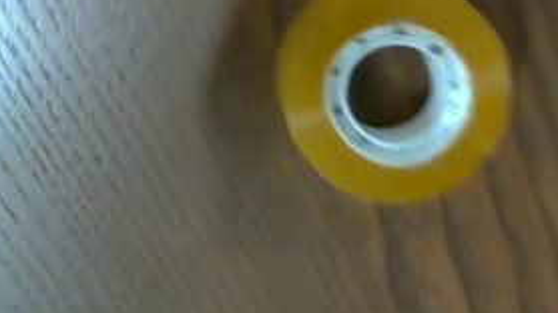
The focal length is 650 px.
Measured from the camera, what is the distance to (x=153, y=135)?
0.17 metres

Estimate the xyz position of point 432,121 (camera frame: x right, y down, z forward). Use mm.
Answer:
(39, -9, 165)

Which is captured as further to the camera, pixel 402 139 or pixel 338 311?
pixel 338 311

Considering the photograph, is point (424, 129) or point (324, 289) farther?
point (324, 289)

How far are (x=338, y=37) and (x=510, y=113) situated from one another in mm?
56

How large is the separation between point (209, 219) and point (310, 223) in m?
0.03

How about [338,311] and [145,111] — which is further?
[338,311]

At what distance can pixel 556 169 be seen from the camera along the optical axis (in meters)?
0.18

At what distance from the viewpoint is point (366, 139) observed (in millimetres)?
161

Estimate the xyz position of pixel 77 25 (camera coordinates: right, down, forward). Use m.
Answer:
(-0.049, -0.032, 0.155)

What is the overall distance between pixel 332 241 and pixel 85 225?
0.218 ft

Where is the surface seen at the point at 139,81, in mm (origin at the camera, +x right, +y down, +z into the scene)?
(-35, -19, 162)

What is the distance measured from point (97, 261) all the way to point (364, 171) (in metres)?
0.07

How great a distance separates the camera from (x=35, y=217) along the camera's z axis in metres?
0.17

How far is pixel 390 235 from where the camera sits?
18.4cm

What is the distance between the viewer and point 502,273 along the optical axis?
0.19m

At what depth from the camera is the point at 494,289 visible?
0.637ft

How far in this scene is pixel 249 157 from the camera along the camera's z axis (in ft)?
0.56

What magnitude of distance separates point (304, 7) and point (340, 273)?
0.08 meters

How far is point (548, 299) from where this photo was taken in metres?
0.20

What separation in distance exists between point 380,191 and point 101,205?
72 millimetres
